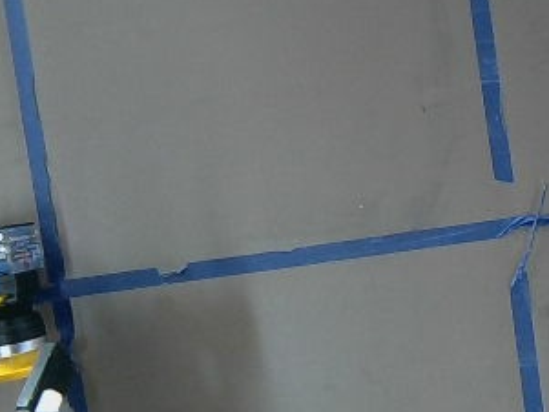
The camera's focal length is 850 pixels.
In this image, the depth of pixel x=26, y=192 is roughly 0.475 m.
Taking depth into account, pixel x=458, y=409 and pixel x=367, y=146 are 0.147 m apart.
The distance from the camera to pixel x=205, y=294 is 0.460 m.
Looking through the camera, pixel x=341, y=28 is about 0.441 m away.
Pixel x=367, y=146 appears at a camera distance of 0.441 m.
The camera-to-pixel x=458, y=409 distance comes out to 0.439 m.
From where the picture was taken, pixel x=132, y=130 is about 0.463 m away.
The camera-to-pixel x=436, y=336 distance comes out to 0.440 m.
